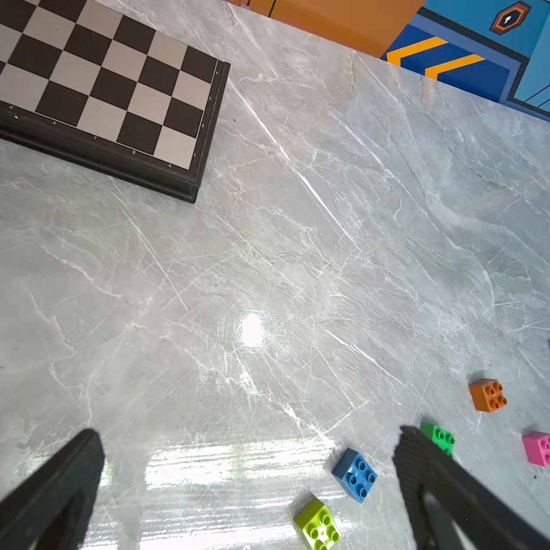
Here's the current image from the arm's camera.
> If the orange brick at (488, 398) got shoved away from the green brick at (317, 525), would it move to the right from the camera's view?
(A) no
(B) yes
(B) yes
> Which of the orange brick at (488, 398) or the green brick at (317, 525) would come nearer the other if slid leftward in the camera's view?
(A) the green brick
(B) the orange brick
(B) the orange brick
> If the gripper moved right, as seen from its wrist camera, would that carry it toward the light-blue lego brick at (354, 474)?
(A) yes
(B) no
(A) yes
